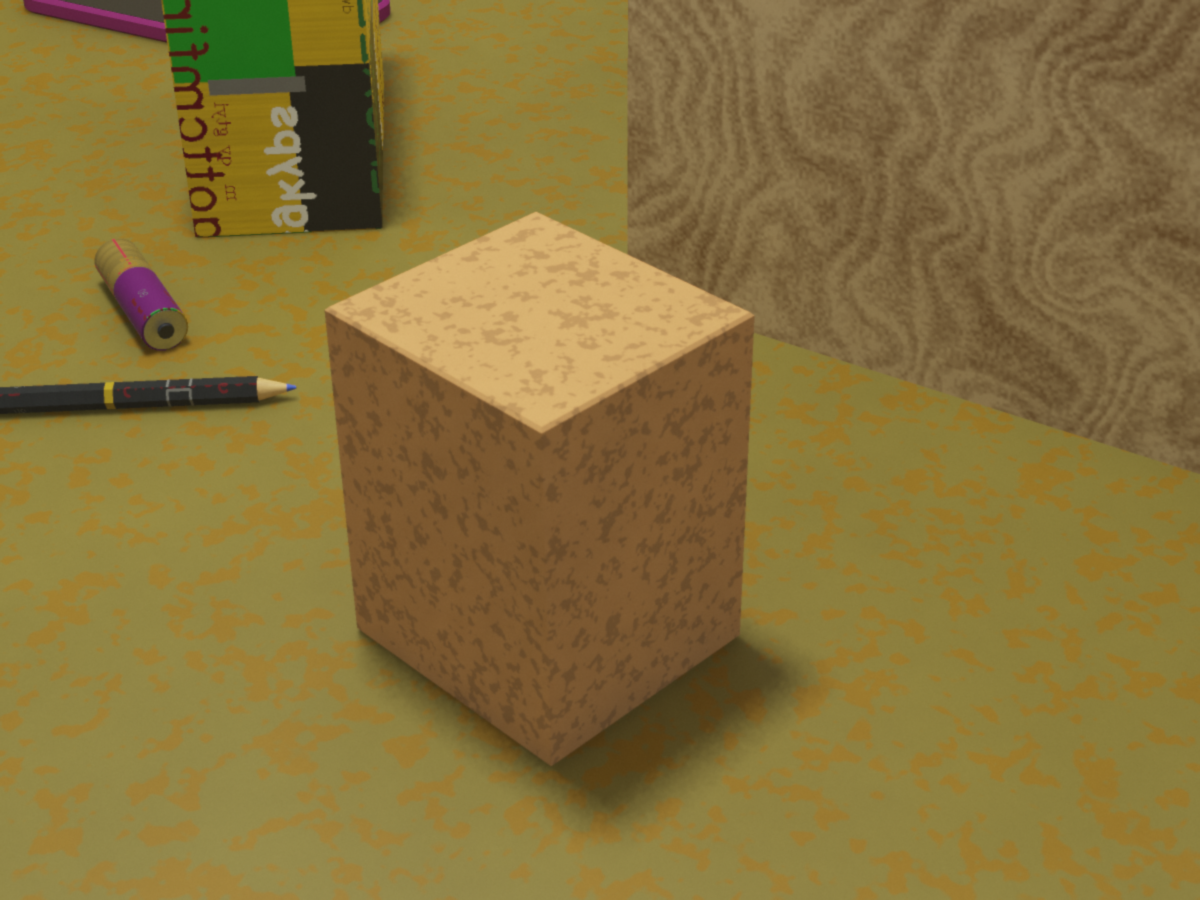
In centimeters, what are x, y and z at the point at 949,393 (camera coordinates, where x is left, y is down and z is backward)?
(-10.0, -1.6, -54.6)

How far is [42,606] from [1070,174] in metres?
0.28

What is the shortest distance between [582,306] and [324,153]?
0.754 ft

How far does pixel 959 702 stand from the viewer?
0.44 meters

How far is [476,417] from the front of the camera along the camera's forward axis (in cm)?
38.6

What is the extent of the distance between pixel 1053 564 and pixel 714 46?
172mm

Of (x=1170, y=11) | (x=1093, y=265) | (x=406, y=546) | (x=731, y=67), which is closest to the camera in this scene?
(x=406, y=546)

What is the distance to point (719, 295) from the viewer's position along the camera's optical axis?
0.58m

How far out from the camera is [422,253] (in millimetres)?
618

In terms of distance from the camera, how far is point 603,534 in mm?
400

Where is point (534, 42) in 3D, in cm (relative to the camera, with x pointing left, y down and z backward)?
(2.6, -16.3, -76.1)

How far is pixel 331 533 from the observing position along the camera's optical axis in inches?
19.46

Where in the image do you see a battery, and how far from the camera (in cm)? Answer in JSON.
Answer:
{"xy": [141, 294], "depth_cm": 56.9}

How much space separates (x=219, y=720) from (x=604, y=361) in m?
0.13

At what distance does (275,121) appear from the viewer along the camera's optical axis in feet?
1.99

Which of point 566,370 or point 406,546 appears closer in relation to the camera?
point 566,370

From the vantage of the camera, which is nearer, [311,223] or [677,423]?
[677,423]

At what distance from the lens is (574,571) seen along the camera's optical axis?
1.307 ft
